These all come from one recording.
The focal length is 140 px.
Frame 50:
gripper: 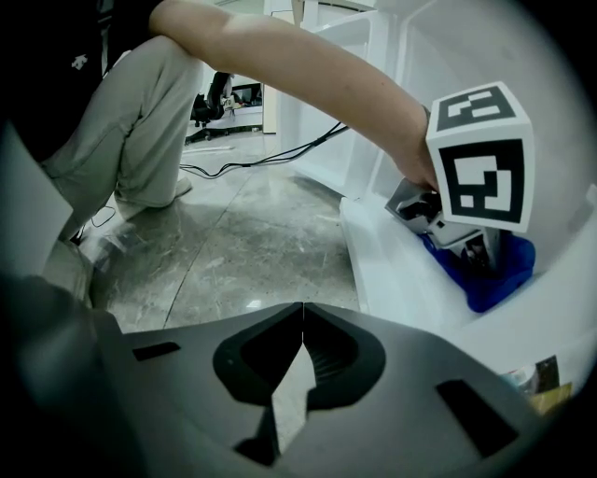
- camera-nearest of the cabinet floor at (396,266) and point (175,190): The cabinet floor at (396,266).
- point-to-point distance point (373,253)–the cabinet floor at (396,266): 3.4 cm.
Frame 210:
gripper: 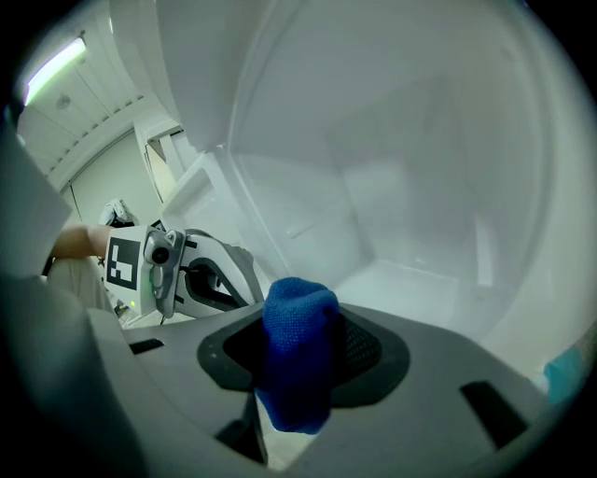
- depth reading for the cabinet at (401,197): 18.0 cm.
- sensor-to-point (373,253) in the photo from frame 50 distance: 17.3 cm.
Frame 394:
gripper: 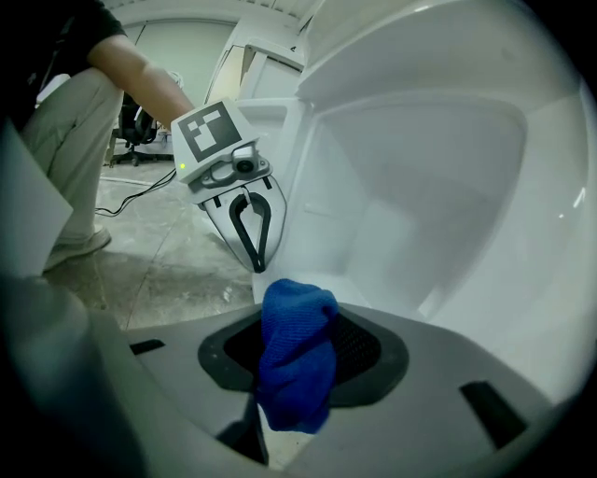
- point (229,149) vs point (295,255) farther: Point (295,255).
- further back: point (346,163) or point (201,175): Point (346,163).
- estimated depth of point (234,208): 15.5 cm.
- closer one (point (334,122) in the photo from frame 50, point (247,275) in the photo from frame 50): Point (247,275) in the photo from frame 50.
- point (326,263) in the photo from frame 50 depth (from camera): 22.0 cm.
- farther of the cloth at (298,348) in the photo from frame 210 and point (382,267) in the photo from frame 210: Point (382,267) in the photo from frame 210.
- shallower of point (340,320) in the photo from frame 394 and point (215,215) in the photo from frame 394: Point (340,320) in the photo from frame 394.
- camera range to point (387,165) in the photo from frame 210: 17.3 cm.
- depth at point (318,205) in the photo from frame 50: 34.1 cm.
